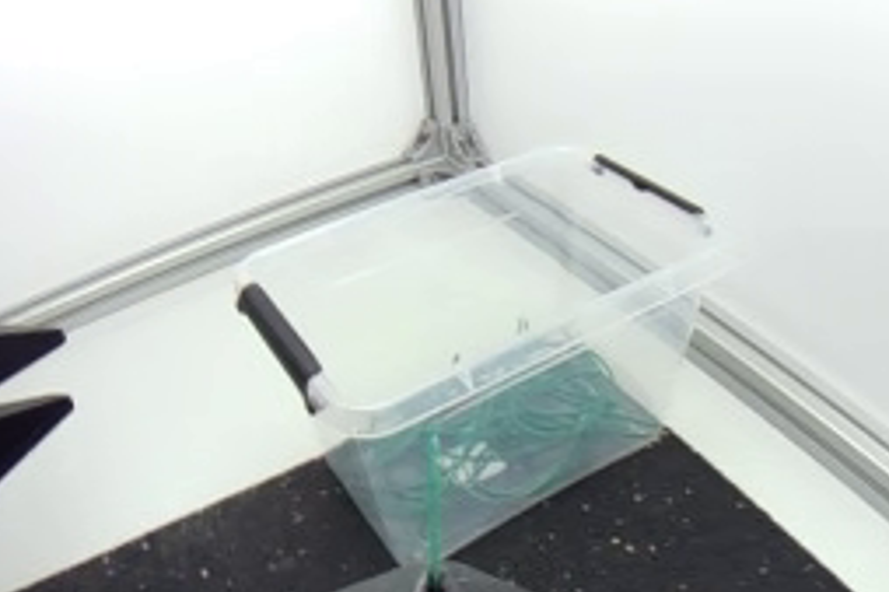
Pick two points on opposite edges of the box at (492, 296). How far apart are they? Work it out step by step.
Physical size ≈ 23.2 cm
Edge pixels: (431, 187), (591, 471)
Apparent size = √((591 − 431)² + (471 − 187)²) = 326 px
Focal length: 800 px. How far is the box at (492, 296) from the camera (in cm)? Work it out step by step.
Depth = focal length × physical size / apparent size = 800 × 23.2 / 326 = 56.9 cm
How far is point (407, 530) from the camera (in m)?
0.506
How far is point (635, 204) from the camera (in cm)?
55.4
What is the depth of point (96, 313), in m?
0.823
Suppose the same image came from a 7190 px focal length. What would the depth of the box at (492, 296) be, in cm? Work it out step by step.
Depth = focal length × physical size / apparent size = 7190 × 23.2 / 326 = 511.7 cm
